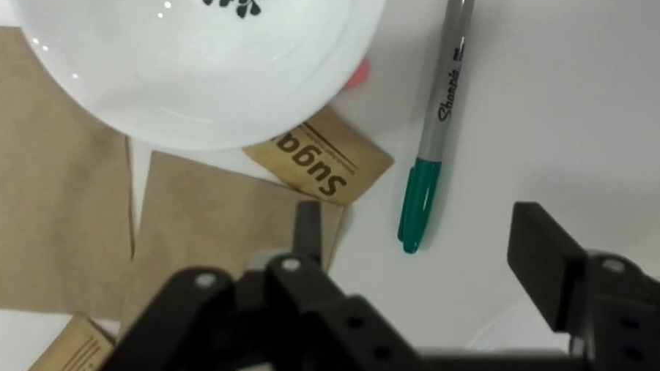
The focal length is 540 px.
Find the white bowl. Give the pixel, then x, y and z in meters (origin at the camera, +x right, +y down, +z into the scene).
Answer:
(188, 46), at (-0.068, -0.067, 0.255)

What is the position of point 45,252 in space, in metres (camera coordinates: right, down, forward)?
(-0.162, 0.038, 0.303)

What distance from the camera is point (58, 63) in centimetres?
20.8

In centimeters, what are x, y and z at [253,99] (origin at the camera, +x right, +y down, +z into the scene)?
(-3.3, -3.7, 22.9)

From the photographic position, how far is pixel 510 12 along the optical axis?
248 mm

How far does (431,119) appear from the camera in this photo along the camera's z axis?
259mm

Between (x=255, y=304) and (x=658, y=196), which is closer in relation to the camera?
(x=255, y=304)

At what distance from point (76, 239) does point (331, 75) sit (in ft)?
0.609

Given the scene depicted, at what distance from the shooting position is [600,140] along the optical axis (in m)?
0.261

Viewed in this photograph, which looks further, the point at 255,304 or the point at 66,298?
the point at 66,298

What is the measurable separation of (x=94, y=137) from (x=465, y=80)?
0.632 feet

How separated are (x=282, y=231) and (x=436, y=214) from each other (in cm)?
8.1

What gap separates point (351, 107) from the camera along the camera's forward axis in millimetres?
269

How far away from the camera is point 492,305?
0.292 m

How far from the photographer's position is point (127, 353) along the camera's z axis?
9.3cm

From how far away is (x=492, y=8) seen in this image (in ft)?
0.816

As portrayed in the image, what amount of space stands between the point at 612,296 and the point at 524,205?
0.056 metres

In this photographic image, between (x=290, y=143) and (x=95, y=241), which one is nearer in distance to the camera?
(x=290, y=143)
